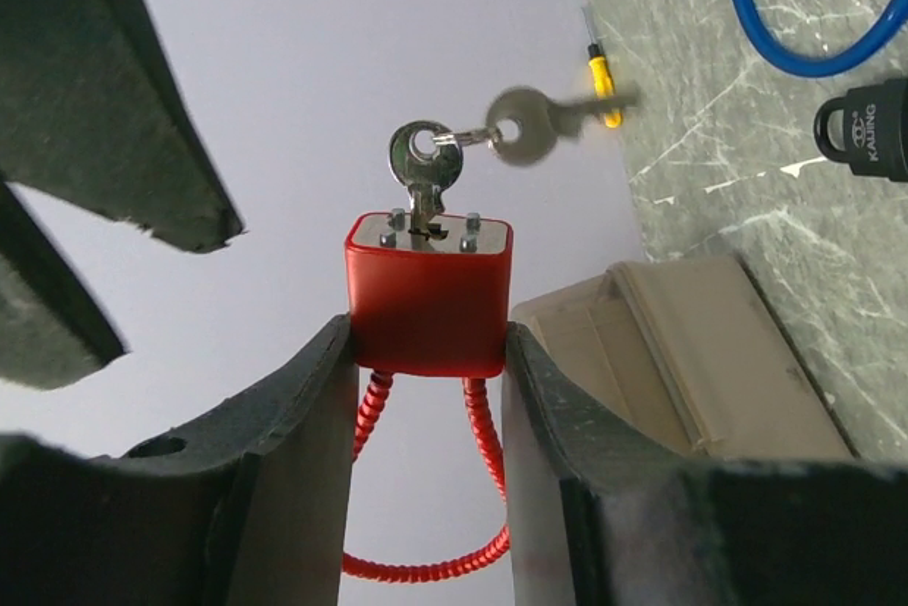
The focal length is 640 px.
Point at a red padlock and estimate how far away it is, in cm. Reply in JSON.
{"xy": [427, 283], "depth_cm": 12.7}
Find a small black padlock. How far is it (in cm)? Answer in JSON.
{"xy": [894, 113], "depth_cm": 33.6}
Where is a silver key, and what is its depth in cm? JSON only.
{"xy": [427, 172], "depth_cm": 12.5}
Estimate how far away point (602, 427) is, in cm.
8.4
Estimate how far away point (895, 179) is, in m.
0.349
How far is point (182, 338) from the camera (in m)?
0.665
